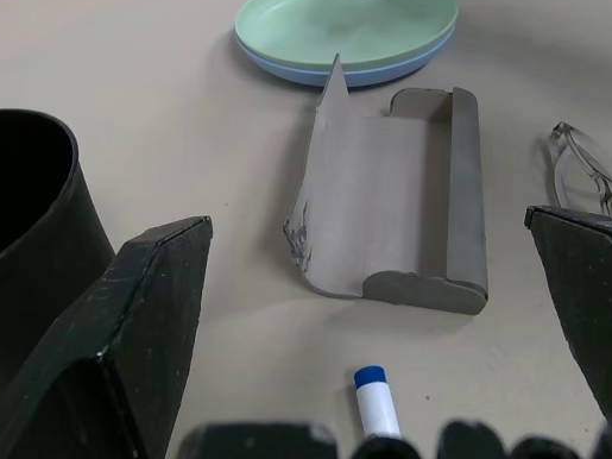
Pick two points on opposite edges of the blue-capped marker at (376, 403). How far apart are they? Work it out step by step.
Real size ~ 1.3 cm
Opposite edges: (359, 407), (391, 400)
Size in pixels = sqrt((391 - 359)**2 + (407 - 400)**2) = 33 px
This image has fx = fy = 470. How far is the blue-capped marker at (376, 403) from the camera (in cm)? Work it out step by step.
Distance = focal length * real size / size in pixels = 470 * 1.3 / 33 = 18.5 cm
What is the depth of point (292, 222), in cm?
21.5
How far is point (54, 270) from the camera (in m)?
0.14
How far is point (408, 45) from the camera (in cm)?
38.7
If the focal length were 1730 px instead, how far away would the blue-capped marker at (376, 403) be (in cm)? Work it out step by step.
Distance = focal length * real size / size in pixels = 1730 * 1.3 / 33 = 68.2 cm
